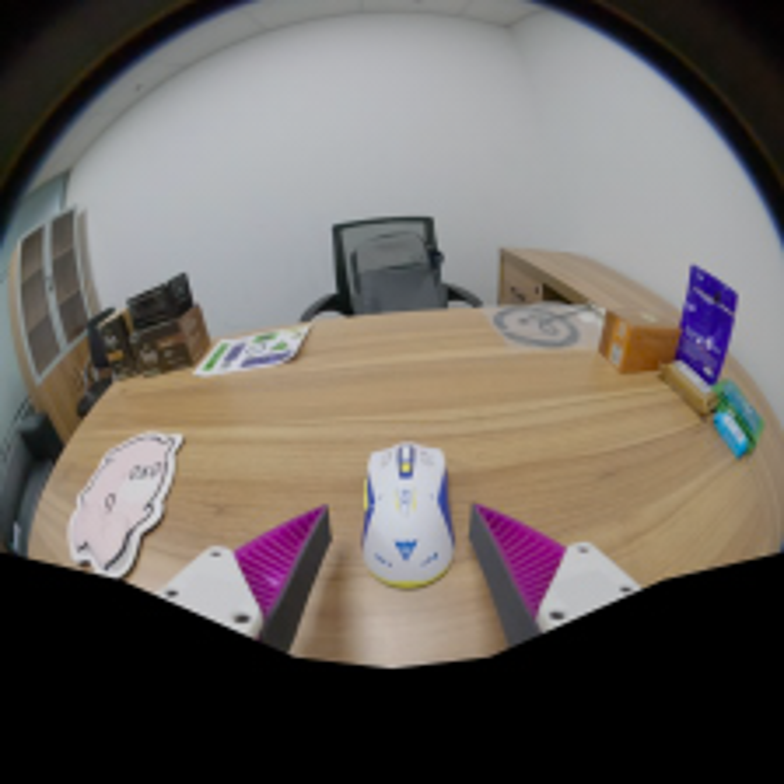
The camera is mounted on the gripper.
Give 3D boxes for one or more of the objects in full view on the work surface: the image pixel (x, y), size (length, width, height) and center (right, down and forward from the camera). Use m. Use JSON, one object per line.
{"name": "white computer mouse", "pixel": [407, 540], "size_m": [0.107, 0.062, 0.032], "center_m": [0.012, 0.088, 0.209]}

